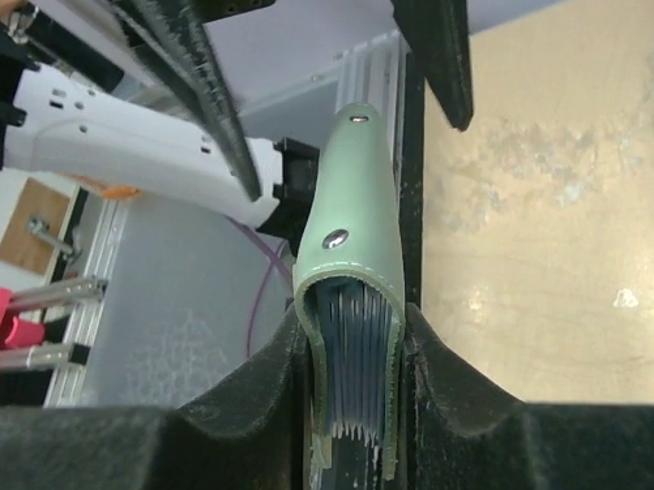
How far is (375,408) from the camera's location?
118 millimetres

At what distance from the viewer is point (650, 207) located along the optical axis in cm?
40.1

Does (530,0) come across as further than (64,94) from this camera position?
Yes

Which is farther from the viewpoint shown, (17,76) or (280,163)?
(280,163)

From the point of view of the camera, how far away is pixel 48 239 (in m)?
2.685

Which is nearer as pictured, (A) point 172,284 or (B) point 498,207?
(B) point 498,207

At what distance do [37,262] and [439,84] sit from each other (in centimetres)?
288.0

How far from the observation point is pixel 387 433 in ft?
0.389

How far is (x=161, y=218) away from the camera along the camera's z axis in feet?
2.694

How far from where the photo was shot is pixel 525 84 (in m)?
0.522

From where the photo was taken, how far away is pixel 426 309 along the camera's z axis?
1.606 ft

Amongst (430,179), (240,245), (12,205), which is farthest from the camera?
(12,205)

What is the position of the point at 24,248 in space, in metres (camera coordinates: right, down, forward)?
(-1.485, 0.018, 2.600)

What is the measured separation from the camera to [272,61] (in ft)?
2.417

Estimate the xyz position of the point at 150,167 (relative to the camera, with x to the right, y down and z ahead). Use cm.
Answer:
(-13.4, -5.9, 40.2)

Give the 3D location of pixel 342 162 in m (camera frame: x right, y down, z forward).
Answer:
(0.005, -0.025, 0.153)

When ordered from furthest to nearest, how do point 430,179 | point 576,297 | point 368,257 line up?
point 430,179, point 576,297, point 368,257

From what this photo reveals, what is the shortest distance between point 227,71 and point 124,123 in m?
0.410

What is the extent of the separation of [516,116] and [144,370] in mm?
560

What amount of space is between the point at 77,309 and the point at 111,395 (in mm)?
205

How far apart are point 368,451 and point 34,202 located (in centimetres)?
271.1

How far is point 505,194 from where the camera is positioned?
1.594ft

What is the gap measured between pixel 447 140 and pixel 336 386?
0.480 meters
